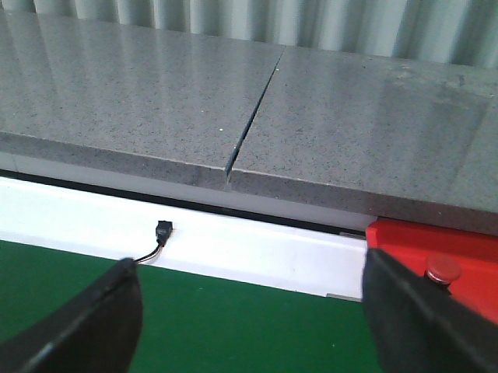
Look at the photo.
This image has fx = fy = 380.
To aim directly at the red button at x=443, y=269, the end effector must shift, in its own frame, down.
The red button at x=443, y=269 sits 39.1 centimetres from the gripper's fingertips.
